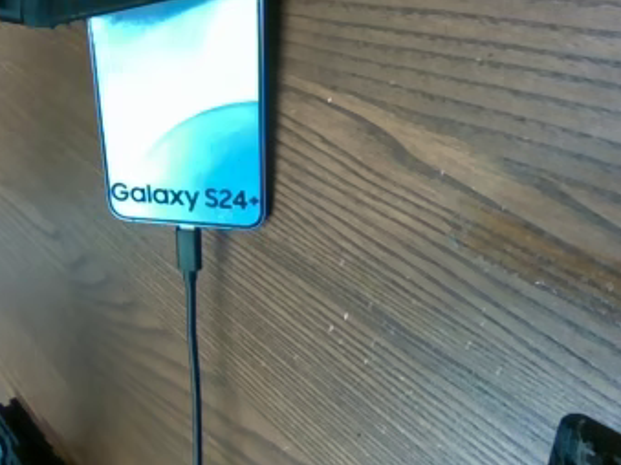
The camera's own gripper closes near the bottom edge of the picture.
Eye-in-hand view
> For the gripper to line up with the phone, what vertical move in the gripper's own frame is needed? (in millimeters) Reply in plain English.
The up/down offset of the phone from the tool axis, in the gripper's own frame, is 34 mm up.
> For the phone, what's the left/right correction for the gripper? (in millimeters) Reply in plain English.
The left/right gap between the gripper fingers and the phone measures 36 mm left.
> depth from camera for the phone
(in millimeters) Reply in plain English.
The estimated depth of the phone from the camera is 244 mm.
